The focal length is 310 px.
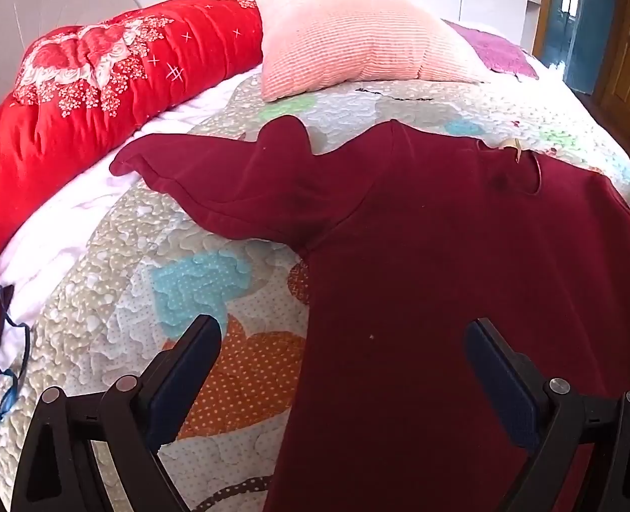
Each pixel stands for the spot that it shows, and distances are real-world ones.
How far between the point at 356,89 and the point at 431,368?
1.383 feet

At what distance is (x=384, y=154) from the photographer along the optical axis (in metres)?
0.281

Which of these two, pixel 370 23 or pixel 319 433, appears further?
pixel 370 23

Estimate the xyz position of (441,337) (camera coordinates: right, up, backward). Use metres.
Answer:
(0.079, -0.052, -0.179)

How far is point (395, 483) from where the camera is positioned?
12.8 centimetres

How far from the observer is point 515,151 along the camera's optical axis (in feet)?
0.915

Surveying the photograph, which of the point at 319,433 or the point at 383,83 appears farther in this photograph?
the point at 383,83

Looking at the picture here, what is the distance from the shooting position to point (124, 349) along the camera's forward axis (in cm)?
20.1

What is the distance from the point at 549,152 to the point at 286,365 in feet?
1.333

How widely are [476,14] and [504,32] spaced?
0.721ft

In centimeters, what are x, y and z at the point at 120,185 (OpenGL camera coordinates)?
(-26.3, 8.9, -34.6)

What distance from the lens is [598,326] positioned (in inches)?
6.19

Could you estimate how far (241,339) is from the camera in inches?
8.05

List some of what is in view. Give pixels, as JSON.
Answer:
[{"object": "red blanket", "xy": [95, 77]}]

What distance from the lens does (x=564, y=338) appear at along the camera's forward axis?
0.160m

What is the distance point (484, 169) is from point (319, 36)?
0.309m

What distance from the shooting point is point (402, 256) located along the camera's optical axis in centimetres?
21.3

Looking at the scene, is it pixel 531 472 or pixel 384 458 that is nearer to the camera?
pixel 531 472
